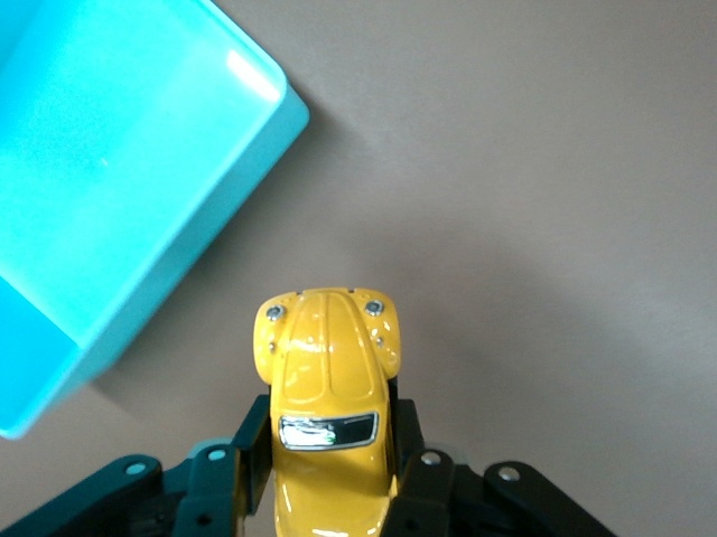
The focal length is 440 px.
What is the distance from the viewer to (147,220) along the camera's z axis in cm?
36.9

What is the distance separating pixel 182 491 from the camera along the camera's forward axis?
10.8 centimetres

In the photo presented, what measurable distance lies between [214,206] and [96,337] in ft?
0.38

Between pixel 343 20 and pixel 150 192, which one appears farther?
pixel 150 192

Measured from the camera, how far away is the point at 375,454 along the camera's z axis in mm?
132

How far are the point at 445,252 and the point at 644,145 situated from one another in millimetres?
162

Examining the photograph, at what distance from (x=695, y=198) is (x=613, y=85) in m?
0.10

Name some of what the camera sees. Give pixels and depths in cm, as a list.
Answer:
- car (328,414): 13.2 cm

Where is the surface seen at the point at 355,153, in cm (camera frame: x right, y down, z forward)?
(-0.5, -9.4, 34.0)

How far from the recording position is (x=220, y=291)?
1.230ft

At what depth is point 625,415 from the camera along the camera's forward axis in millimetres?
350

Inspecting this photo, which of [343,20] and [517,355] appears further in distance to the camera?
[517,355]

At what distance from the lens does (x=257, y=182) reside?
0.34 m

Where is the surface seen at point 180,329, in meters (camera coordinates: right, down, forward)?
(-0.162, 0.050, 0.386)

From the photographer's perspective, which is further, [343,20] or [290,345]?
[343,20]

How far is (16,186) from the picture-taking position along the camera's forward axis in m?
0.38

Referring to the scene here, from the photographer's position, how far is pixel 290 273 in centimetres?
36.4

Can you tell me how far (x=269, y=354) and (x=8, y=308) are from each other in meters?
0.36
